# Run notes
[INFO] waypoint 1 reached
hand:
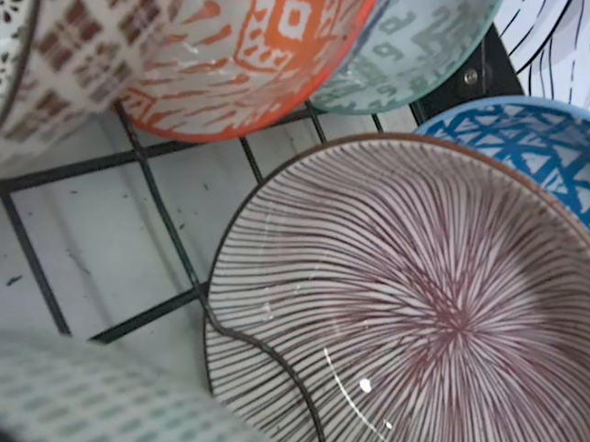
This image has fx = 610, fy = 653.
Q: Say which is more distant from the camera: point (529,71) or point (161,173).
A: Point (529,71)
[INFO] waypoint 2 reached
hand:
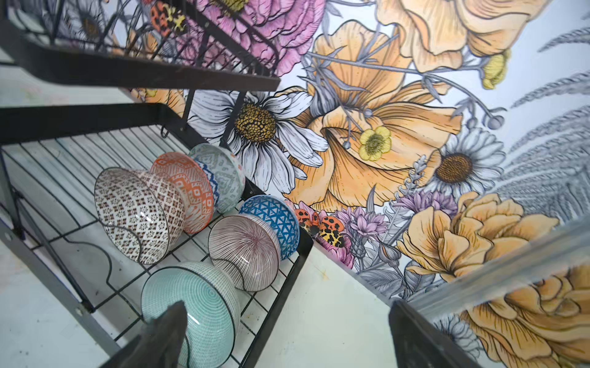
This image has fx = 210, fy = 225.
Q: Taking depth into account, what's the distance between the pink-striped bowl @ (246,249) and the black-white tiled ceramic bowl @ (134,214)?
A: ~0.168 m
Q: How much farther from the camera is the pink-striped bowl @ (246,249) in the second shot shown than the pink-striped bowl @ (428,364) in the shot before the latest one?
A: 0.161 m
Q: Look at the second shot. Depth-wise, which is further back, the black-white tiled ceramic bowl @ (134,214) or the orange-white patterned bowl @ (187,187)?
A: The orange-white patterned bowl
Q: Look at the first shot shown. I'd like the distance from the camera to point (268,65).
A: ~0.185 m
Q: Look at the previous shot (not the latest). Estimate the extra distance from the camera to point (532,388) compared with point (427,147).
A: ~0.035 m
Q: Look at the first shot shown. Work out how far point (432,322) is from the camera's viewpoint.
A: ~0.183 m
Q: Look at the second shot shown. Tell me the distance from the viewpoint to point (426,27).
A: ~0.307 m
